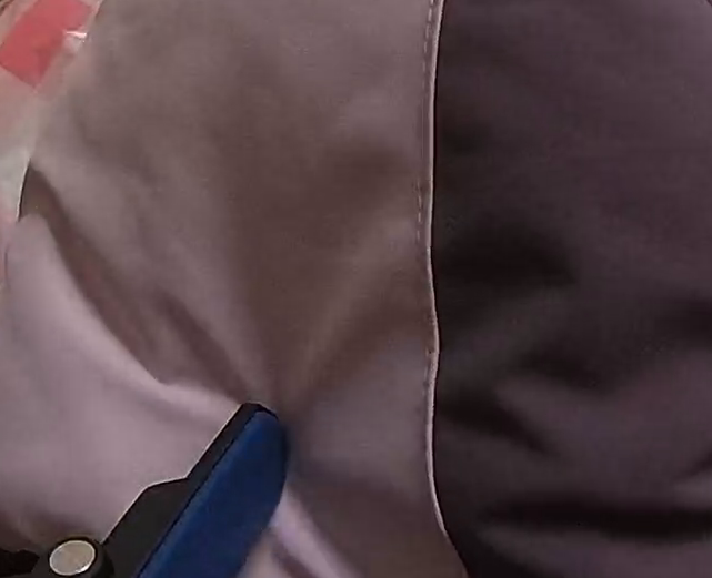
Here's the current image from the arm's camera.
Which of the spot at (x=262, y=271) and the spot at (x=31, y=265) is at the greater distance from the camera?
The spot at (x=31, y=265)
How far apart are the spot at (x=262, y=271) and the spot at (x=362, y=376) in real space, point to point? Roughly is fine. Spell it out.
Twenty-nine millimetres
Can you tell me which is farther away, the spot at (x=362, y=376) or the spot at (x=663, y=376)?
The spot at (x=362, y=376)
What depth does the camera see the spot at (x=143, y=225) at? Roughly is fine. Spell it out.
One hundred forty-one millimetres
What's the depth to the spot at (x=280, y=396)? Roughly is fine. Spell it out.
One hundred eighteen millimetres
